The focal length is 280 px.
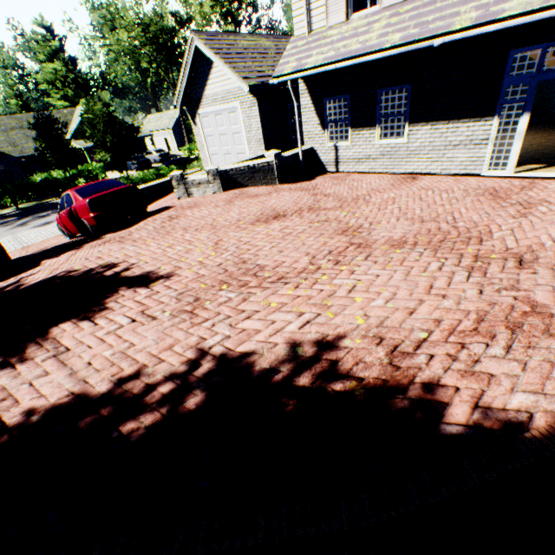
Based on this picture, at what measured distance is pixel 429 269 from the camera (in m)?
4.45

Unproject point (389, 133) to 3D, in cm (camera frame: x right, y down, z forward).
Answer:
(386, -496, 954)

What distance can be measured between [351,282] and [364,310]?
0.70 metres

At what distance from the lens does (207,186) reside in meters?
10.1

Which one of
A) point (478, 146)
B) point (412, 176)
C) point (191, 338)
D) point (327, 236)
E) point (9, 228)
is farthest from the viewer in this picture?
point (9, 228)

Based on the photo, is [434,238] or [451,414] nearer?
[451,414]

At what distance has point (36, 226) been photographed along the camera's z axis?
56.0 feet

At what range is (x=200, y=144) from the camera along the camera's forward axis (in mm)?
15773

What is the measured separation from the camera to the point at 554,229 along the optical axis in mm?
5117

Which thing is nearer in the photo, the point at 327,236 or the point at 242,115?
the point at 327,236

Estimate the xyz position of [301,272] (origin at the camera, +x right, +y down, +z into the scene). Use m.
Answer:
(0.41, -0.08, 4.77)

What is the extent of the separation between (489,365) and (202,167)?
17.1 metres

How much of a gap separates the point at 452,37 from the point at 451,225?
434cm

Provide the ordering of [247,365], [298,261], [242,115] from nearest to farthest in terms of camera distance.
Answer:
[247,365] < [298,261] < [242,115]

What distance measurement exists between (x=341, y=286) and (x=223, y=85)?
12.8 m

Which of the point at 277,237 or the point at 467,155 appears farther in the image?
the point at 467,155

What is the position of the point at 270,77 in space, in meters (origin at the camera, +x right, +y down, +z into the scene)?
(-0.29, -8.82, 12.25)

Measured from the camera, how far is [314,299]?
160 inches

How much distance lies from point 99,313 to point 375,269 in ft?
15.1

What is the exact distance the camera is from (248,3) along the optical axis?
35.6 m

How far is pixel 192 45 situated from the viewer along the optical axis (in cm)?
1209

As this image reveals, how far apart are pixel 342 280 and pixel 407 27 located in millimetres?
7302

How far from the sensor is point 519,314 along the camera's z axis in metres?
3.39
